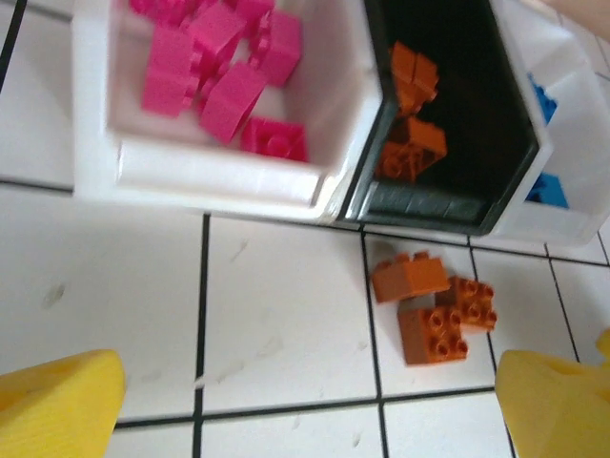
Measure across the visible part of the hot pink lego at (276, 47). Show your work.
Physical span: about 3.1 cm
Edges: (254, 38), (301, 58)
Apparent span = sqrt((301 - 254)^2 + (58 - 38)^2) = 51 px
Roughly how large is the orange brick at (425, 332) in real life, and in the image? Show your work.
Physical span: about 3.6 cm
Edges: (401, 336), (459, 327)
Apparent span = sqrt((459 - 401)^2 + (336 - 327)^2) = 59 px
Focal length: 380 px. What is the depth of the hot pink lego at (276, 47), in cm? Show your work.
Distance = focal length * physical span / apparent span = 380 * 3.1 / 51 = 23.1 cm
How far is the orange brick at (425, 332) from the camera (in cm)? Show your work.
Distance = focal length * physical span / apparent span = 380 * 3.6 / 59 = 23.2 cm
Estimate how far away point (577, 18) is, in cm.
57.8
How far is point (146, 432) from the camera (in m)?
0.155
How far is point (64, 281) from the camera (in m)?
0.161
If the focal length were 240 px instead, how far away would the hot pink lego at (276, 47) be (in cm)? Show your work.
Distance = focal length * physical span / apparent span = 240 * 3.1 / 51 = 14.6 cm
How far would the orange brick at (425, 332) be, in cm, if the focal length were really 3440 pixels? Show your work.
Distance = focal length * physical span / apparent span = 3440 * 3.6 / 59 = 209.9 cm
